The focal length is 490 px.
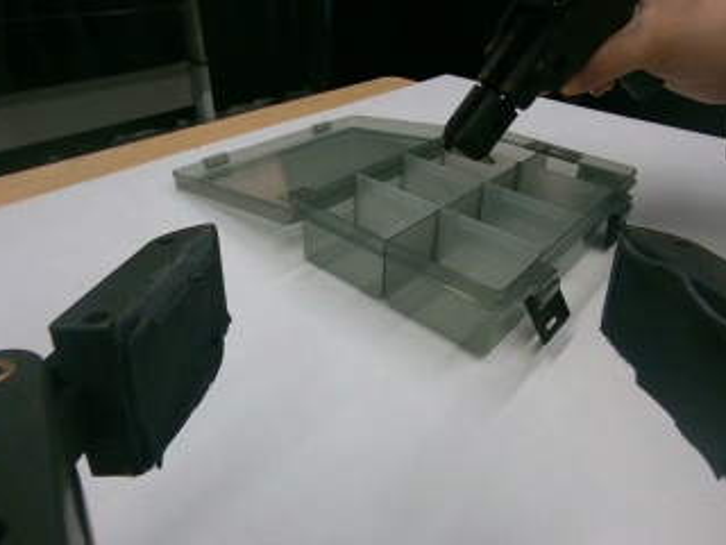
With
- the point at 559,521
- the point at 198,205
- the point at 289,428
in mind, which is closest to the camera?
the point at 559,521

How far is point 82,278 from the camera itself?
0.923 ft

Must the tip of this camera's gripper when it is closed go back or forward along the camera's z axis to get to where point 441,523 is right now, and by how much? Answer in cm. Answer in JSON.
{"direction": "forward", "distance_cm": 6.4}

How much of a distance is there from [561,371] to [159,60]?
2.47m

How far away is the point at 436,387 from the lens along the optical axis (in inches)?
8.75

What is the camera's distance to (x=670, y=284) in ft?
0.27

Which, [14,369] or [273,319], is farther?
[273,319]

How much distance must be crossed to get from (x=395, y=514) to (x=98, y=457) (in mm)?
126

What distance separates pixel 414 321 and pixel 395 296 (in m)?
0.02

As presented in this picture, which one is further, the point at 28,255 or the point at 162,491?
the point at 28,255

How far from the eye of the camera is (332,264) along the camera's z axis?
28.7 centimetres

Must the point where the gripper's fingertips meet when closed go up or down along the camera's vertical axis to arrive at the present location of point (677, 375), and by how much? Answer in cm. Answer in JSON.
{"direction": "down", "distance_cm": 2.2}

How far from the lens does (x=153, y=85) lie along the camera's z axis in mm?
1752

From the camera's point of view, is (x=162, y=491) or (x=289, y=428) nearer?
(x=162, y=491)

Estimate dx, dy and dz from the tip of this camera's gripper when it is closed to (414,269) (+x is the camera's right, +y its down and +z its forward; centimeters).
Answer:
(1.6, 0.3, 12.6)

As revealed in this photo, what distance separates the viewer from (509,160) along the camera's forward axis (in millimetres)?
337

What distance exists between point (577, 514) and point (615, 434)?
0.04 m

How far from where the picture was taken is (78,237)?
31.6cm

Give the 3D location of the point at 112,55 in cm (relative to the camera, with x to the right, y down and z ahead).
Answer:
(-106.1, -91.9, 211.5)

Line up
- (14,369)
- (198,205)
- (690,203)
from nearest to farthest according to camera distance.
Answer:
(14,369)
(198,205)
(690,203)

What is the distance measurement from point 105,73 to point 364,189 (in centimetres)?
226.2

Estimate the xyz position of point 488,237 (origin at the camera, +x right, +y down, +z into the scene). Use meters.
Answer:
(0.067, -0.019, 0.259)

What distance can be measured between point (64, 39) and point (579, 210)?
230.0 cm

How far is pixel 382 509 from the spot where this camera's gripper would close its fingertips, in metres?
0.11

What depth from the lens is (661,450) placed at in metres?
0.20

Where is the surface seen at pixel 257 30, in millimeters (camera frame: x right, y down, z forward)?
(-528, -1216, 2489)

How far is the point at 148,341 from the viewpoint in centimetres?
7.4
